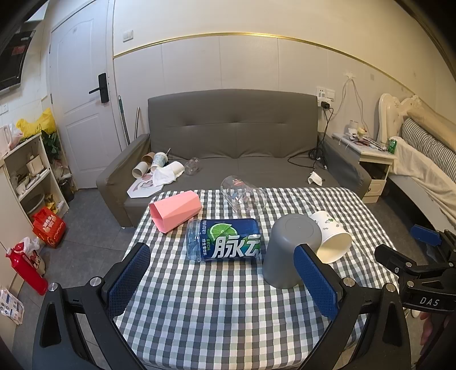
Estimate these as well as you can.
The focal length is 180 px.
Q: Before I do anything, I need to know how wide the pink cup is. [cm]
A: About 5.7 cm
Q: Please report the distance between the lens and the nightstand. [cm]
A: About 85.5 cm
Q: What would a ruler say the pink cup is, lengthwise, in cm?
A: About 10.6 cm
